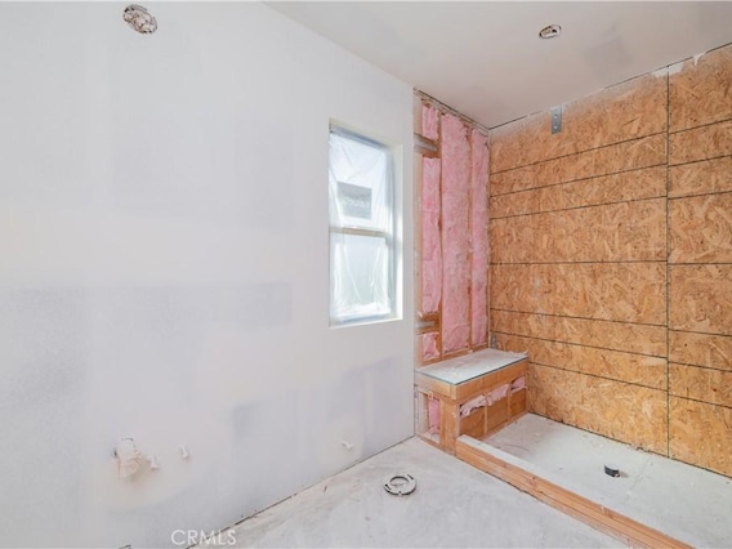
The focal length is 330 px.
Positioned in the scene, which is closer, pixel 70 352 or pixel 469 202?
pixel 70 352

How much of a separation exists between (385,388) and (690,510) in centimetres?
183

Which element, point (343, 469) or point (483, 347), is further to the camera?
point (483, 347)

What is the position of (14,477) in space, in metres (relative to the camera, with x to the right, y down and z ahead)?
(-1.25, 0.72, 1.21)

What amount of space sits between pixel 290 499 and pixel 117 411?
1.03 metres

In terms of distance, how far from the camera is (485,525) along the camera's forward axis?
5.45 ft

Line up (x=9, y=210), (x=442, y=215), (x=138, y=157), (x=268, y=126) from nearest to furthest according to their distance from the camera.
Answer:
(x=9, y=210) → (x=138, y=157) → (x=268, y=126) → (x=442, y=215)

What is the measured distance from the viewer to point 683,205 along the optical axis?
220 cm

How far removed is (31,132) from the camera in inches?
48.5

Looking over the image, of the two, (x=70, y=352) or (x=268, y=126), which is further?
(x=268, y=126)

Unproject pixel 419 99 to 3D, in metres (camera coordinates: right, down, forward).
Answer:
(0.44, -1.41, 2.65)

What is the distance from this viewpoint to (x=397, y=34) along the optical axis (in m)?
2.01

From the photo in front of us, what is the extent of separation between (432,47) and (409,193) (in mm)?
950

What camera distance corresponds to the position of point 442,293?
9.28 ft

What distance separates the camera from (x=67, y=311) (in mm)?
1296

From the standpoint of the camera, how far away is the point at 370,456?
2266 mm

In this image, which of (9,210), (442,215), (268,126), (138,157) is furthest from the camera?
(442,215)

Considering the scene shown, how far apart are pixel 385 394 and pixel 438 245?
1.28 metres

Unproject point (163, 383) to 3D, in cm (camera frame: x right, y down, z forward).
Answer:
(-91, 49, 150)

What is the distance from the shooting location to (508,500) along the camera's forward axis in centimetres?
185

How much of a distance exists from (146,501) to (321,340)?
1061mm

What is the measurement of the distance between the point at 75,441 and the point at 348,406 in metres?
1.34

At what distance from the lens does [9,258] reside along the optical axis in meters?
1.20
